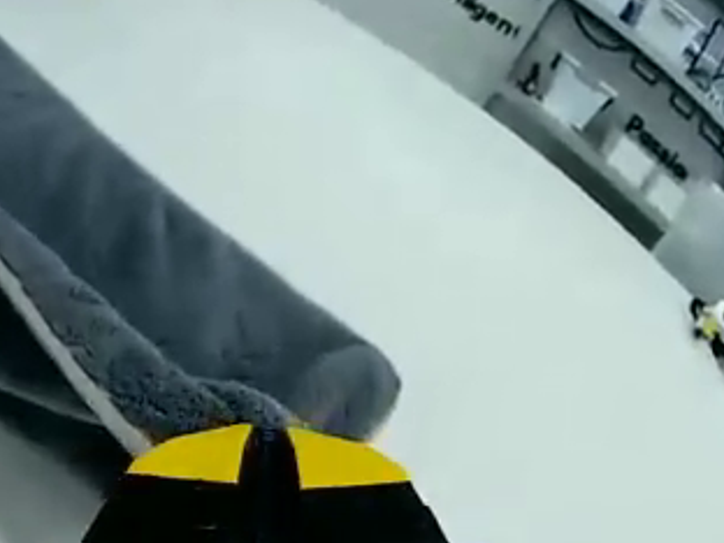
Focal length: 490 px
What depth would a depth sensor at the camera report for the point at (372, 56)?
[a] 63.0 cm
[b] 93.4 cm
b
Kindly provide the distance between the point at (474, 49) and the point at (221, 321).
[a] 530.7 cm
[b] 136.4 cm
[c] 269.0 cm
c
From the camera, how far is the point at (221, 321)?
[a] 10.9 cm
[b] 27.2 cm
[c] 17.2 cm
[d] 42.9 cm
b
Which of the point at (474, 49) or the point at (107, 131) is the shorter distance from the camera?
[a] the point at (474, 49)
[b] the point at (107, 131)
b
What's the camera depth reading for the point at (472, 504)?
[a] 29.0 cm
[b] 14.4 cm
a
Identify the one closer to the camera: the point at (133, 47) or the point at (544, 486).
[a] the point at (133, 47)
[b] the point at (544, 486)
b
